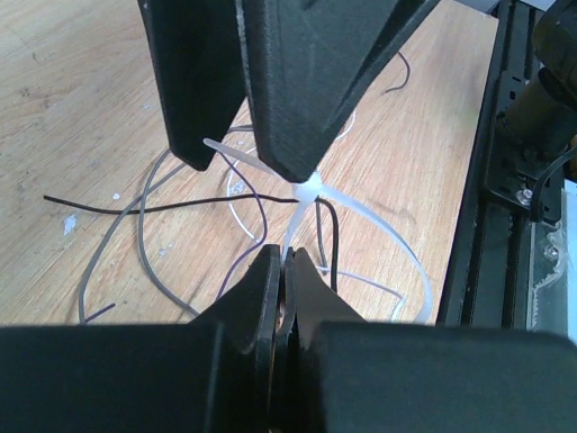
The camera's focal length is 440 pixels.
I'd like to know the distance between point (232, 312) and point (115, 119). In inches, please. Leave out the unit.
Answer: 11.7
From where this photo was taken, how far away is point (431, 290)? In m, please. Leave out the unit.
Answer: 0.318
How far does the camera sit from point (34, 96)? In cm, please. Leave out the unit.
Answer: 33.6
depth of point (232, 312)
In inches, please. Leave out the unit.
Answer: 3.5
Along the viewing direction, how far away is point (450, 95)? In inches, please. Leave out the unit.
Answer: 18.1
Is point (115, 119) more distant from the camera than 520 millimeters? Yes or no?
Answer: No
